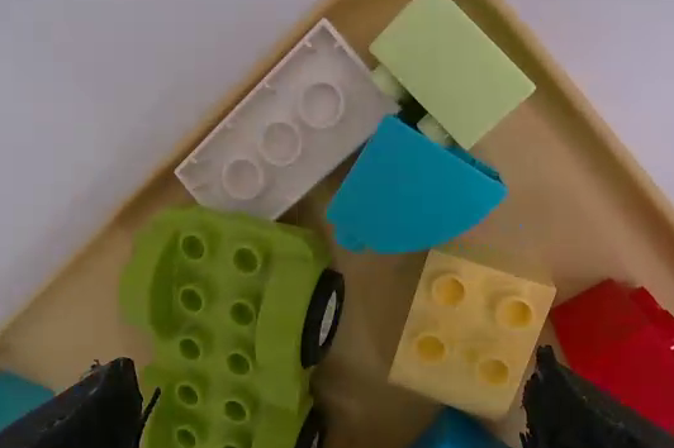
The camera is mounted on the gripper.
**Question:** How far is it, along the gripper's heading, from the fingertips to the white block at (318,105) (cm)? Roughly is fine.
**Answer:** It's 7 cm.

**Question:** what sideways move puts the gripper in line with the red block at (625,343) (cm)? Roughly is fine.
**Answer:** Close to 7 cm right.

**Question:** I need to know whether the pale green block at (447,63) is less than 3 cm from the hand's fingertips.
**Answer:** no

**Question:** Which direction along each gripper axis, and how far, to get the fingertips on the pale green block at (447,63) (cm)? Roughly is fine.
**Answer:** The hand-frame displacement from the fingertips to the pale green block at (447,63) is 3 cm right, 5 cm up and 4 cm forward.

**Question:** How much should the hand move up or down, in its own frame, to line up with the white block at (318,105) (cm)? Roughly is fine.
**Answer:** The up/down offset of the white block at (318,105) from the tool axis, in the gripper's own frame, is 4 cm up.

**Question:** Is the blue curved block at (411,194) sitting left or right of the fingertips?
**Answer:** right

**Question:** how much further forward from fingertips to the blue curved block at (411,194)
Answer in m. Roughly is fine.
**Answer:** The blue curved block at (411,194) is 0.03 m ahead.

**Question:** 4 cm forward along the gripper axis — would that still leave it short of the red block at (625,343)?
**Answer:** no

